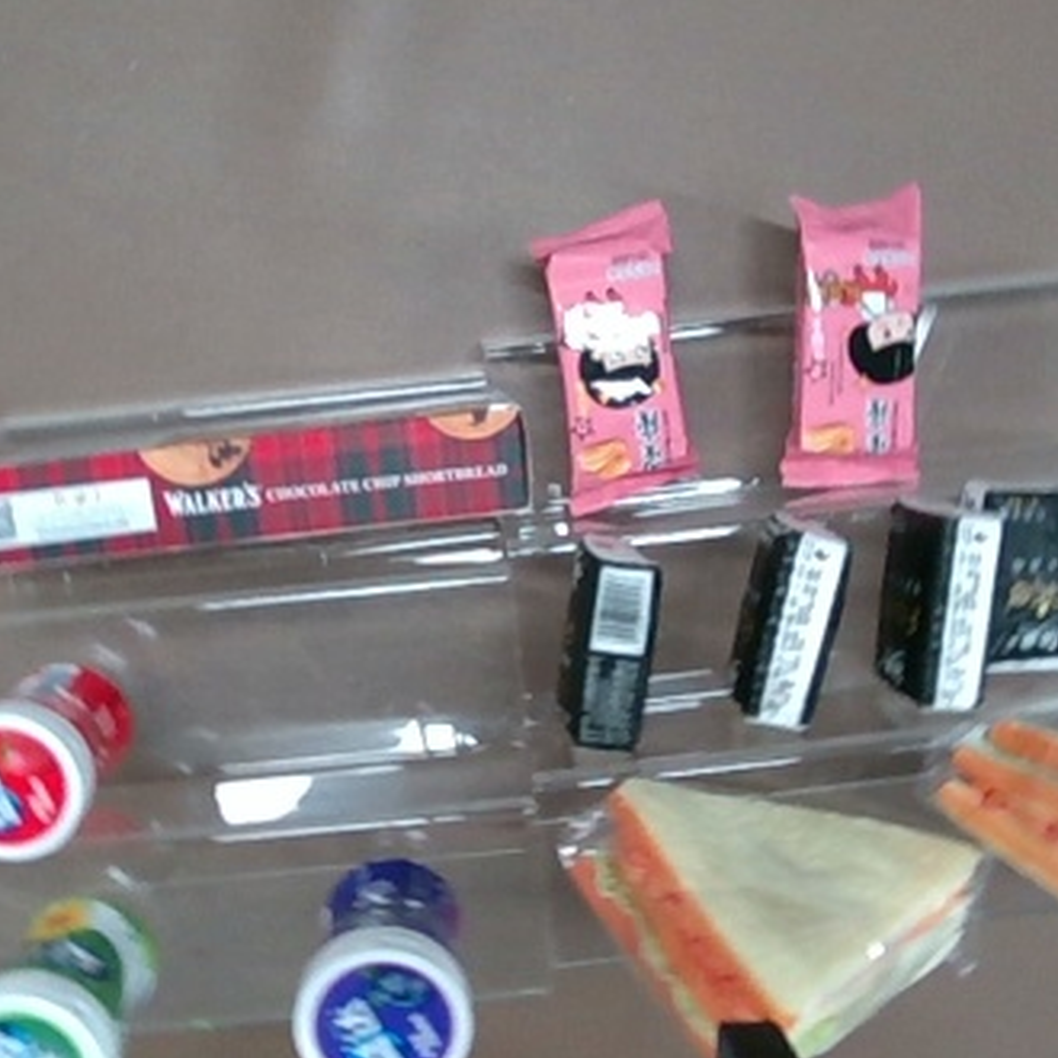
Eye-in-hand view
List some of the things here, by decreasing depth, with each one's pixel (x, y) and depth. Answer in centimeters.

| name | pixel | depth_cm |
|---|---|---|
| pink snack packet | [857, 299] | 51.0 |
| pink snack packet | [607, 283] | 50.9 |
| small black box | [607, 652] | 45.9 |
| small black box | [790, 613] | 45.6 |
| small black box | [944, 559] | 45.3 |
| wrapped sandwich | [803, 918] | 39.1 |

